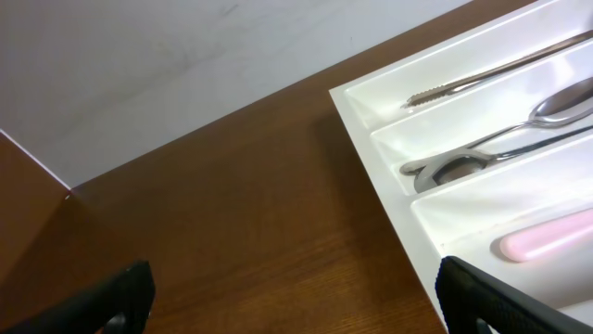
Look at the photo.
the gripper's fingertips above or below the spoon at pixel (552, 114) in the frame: below
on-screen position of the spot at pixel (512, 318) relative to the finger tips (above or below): below
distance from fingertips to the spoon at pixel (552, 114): 317 millimeters
